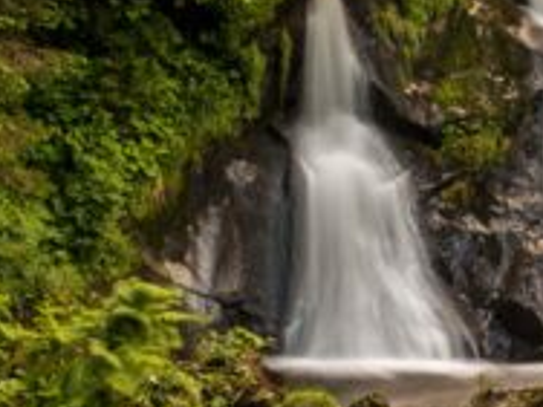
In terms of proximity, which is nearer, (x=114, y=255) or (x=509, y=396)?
(x=509, y=396)

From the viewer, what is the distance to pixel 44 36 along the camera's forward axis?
10.3 metres

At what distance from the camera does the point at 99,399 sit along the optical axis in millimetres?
5501

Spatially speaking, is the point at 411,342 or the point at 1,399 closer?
the point at 1,399

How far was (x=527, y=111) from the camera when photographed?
13.6 metres

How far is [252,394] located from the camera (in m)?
7.50

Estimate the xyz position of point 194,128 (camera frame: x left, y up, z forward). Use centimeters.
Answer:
(77, 77, 1107)

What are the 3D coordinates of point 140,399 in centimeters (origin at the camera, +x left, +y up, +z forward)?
(70, -106, 582)

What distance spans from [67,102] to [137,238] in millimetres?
1430

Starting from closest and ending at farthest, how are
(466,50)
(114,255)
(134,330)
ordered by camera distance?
(134,330) < (114,255) < (466,50)

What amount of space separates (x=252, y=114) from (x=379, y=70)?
2263 millimetres

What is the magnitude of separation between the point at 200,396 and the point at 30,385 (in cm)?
119

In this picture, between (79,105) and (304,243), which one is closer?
(79,105)

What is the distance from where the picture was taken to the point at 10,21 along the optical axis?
6.73 metres

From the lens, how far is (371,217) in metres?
12.6

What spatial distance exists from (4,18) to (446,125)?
7.58 m

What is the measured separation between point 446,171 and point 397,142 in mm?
717

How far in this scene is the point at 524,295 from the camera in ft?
40.1

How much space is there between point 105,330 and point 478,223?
7.90m

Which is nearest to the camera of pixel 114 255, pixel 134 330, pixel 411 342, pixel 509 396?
pixel 134 330

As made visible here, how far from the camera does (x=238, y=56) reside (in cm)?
1174

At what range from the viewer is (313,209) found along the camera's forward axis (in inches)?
491

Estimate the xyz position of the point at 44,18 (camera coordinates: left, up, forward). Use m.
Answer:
(1.64, 1.35, 8.04)
